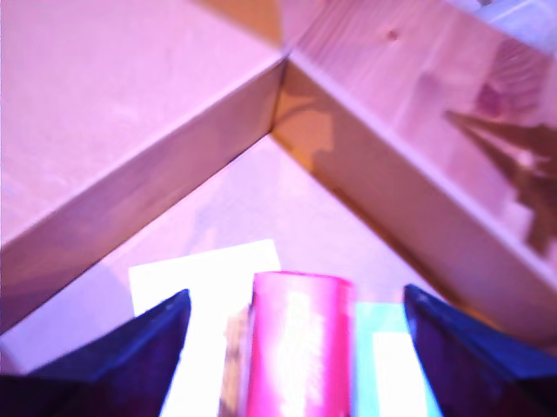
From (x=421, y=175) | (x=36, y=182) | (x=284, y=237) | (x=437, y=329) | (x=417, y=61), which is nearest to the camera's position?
(x=437, y=329)

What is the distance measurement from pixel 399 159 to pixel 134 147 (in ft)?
0.426

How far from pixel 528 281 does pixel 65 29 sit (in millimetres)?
282

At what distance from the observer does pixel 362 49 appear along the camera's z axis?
29.4cm

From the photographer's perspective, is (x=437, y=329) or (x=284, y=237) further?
(x=284, y=237)

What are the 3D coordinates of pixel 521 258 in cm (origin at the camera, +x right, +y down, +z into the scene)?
(11.6, 2.2, 19.0)

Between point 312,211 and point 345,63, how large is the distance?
0.383 feet

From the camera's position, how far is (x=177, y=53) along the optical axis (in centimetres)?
21.3

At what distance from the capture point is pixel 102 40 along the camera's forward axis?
218 mm

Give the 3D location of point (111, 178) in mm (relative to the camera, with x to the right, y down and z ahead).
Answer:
(-75, -15, 176)

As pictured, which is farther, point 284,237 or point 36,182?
point 284,237

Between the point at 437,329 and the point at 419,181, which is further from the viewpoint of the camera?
the point at 419,181

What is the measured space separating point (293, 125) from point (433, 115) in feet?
0.340

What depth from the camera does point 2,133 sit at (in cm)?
18.1

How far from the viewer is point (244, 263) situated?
8.97 inches

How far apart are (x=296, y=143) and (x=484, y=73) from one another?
0.163 m

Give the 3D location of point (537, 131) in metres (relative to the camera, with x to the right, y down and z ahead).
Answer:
(0.184, -0.058, 0.283)

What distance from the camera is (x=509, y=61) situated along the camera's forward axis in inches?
12.13

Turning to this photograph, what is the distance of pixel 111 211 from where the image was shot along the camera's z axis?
0.633 feet

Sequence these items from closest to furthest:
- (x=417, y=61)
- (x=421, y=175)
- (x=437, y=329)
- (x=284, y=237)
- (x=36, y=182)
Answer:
(x=437, y=329)
(x=36, y=182)
(x=421, y=175)
(x=284, y=237)
(x=417, y=61)

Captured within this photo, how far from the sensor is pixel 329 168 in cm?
24.6

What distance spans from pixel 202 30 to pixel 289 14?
0.342 feet

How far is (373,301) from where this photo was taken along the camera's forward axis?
0.758 ft
